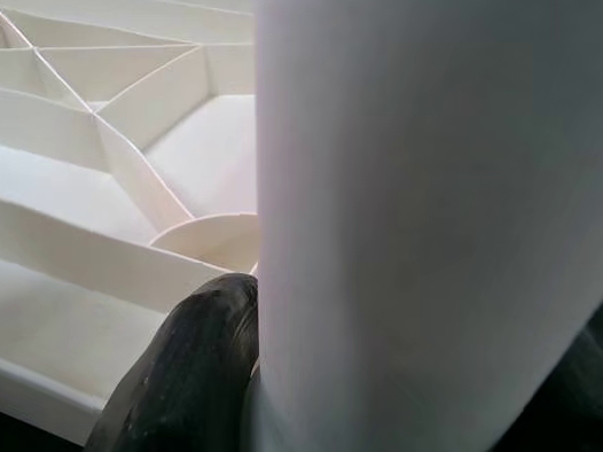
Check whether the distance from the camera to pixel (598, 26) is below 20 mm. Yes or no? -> no
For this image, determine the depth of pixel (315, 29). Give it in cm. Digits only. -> 4.5
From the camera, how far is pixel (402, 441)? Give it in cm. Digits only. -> 5.4
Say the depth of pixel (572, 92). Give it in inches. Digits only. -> 1.6
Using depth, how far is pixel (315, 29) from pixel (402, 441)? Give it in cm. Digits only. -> 4.6
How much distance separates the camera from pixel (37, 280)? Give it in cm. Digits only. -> 17.0
